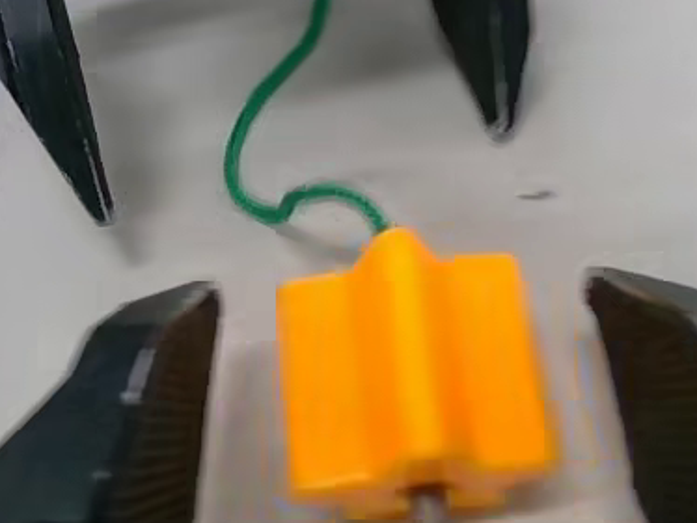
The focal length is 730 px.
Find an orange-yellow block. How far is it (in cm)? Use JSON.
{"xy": [412, 367], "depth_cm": 8.4}
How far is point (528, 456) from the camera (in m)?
0.084
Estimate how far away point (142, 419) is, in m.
0.068
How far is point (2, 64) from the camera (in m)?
0.114
